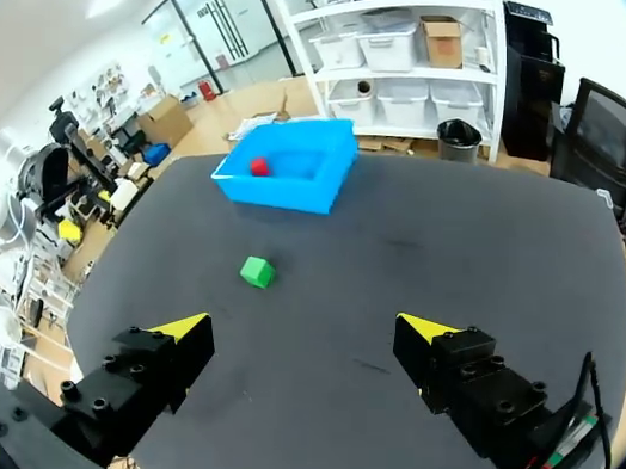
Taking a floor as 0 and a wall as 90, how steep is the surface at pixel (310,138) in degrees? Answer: 85°
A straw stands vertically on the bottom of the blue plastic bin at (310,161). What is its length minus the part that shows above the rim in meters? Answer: 0.069 m
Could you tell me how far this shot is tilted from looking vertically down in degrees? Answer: 40°
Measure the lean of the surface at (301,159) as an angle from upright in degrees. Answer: 87°
